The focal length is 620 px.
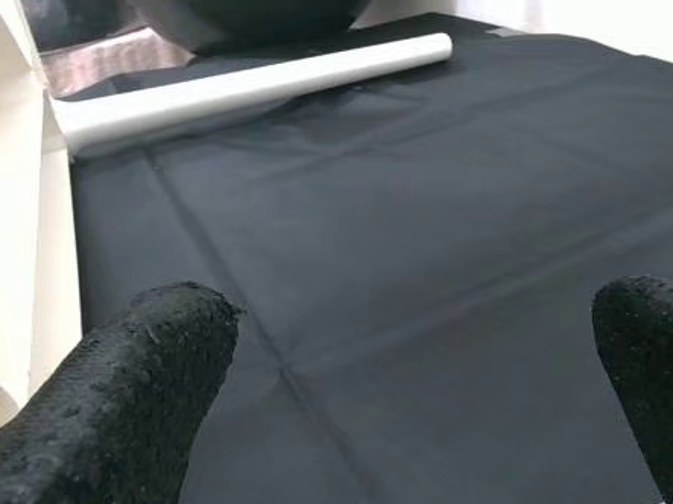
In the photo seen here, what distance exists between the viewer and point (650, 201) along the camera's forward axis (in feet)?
1.154

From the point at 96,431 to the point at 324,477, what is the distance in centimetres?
16.4

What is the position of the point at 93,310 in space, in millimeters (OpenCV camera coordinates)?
(-128, 31, 335)

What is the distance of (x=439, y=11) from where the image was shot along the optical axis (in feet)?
2.983

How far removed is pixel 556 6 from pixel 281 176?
0.463m

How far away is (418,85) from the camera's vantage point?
0.597m

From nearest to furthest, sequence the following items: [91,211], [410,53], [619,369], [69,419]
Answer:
[69,419], [619,369], [91,211], [410,53]

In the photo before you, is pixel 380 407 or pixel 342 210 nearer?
pixel 380 407

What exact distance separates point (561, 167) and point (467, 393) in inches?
8.73

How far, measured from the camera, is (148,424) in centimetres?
7.1

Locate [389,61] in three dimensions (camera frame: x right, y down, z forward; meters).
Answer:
(0.054, -0.191, 0.620)

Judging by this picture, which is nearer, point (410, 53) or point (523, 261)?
point (523, 261)

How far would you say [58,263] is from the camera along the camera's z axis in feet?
1.124

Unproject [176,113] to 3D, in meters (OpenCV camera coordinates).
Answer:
(-0.139, -0.122, 0.552)

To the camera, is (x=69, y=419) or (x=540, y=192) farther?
(x=540, y=192)

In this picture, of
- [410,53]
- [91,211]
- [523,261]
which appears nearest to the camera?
[523,261]

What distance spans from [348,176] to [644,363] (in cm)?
35.4

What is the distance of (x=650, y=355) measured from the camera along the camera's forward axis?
0.082 m

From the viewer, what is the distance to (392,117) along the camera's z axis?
0.524 metres

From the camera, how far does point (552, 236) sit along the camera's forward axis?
1.092 feet

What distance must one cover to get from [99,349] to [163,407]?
0.010 m

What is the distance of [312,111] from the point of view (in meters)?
0.570

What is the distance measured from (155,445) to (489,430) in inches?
6.74
